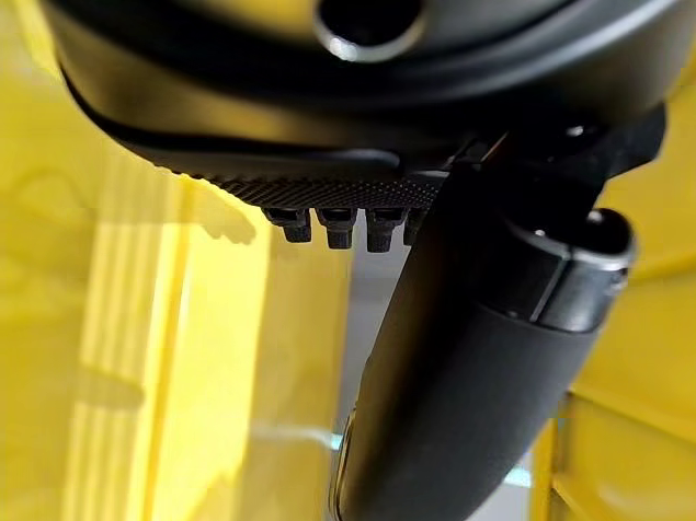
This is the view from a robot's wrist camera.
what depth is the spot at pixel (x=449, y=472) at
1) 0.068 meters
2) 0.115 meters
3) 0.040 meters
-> 1
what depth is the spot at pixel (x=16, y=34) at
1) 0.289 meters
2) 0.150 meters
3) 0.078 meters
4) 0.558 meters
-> 2
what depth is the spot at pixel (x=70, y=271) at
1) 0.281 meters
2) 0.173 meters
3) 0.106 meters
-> 2
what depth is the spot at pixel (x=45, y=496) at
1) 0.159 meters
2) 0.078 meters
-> 1
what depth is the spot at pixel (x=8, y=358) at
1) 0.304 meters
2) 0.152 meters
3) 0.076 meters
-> 2
